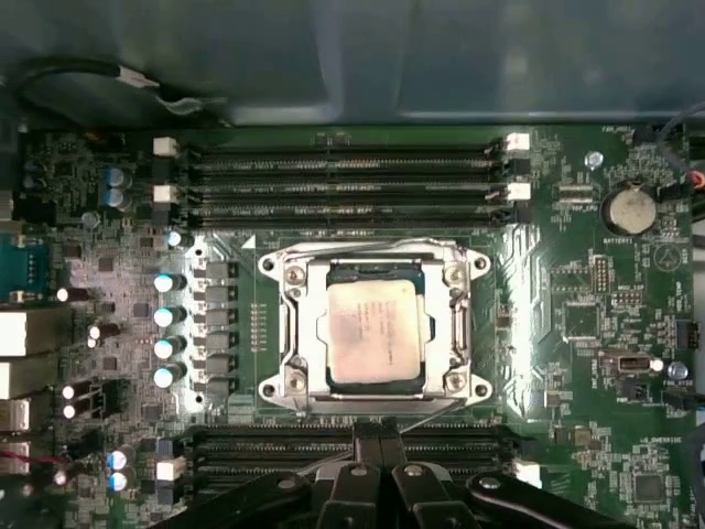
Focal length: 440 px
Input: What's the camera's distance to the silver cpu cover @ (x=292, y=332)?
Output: 189 millimetres or so.
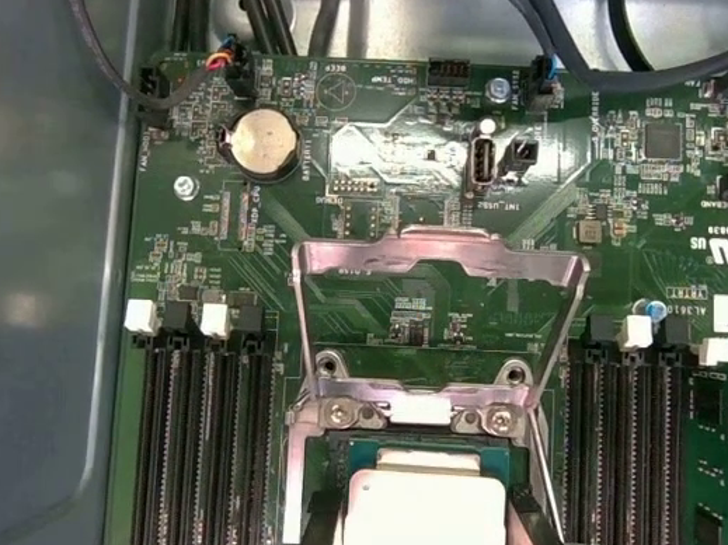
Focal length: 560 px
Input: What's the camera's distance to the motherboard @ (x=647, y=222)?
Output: 166 millimetres or so.
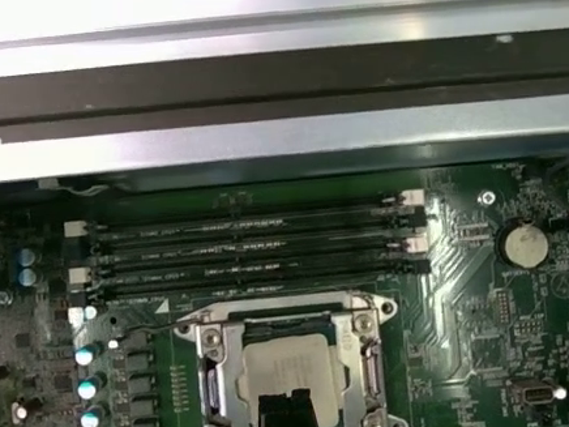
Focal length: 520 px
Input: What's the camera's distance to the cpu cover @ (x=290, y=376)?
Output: 229 millimetres or so.
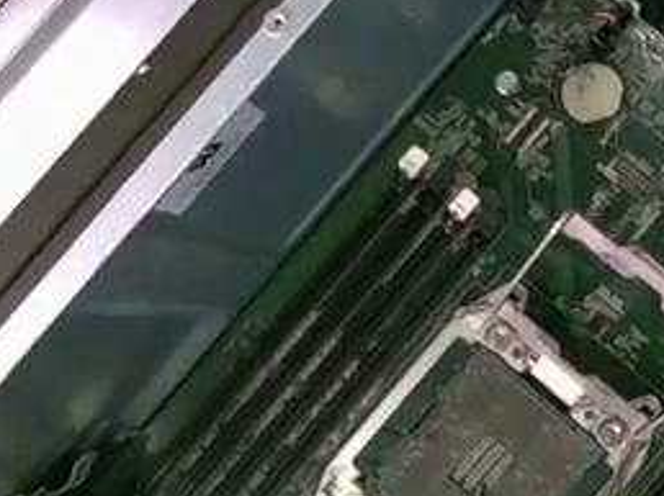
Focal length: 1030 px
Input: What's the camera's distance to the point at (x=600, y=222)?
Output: 319 millimetres or so.
